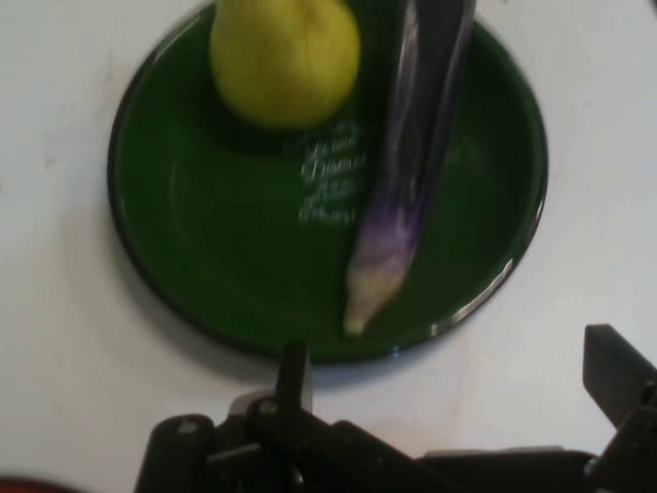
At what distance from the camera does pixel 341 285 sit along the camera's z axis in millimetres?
318

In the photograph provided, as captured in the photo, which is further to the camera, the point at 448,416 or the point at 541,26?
the point at 541,26

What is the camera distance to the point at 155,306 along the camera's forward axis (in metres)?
0.32

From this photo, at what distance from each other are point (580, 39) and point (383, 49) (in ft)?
0.40

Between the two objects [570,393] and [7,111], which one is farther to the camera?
[7,111]

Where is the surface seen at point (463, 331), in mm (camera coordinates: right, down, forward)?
(68, 43, 314)

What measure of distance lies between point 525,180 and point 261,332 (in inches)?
6.03

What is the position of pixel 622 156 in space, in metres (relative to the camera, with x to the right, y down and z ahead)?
(0.165, -0.050, 0.352)

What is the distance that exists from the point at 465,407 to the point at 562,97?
0.19m

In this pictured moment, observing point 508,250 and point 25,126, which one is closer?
point 508,250

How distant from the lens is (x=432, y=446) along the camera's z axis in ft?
0.96

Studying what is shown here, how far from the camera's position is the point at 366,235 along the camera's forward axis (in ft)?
1.00

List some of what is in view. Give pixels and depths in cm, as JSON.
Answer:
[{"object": "purple eggplant", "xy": [411, 176], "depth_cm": 31.2}, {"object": "yellow-green pear", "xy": [284, 57], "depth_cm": 30.4}, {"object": "green plate", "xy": [205, 235], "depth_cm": 33.0}]

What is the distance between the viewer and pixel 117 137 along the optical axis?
0.32 meters

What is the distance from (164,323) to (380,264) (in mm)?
114

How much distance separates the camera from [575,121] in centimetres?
36.1

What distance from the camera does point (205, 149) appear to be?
1.153 feet

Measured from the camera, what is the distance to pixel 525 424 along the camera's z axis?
297 millimetres
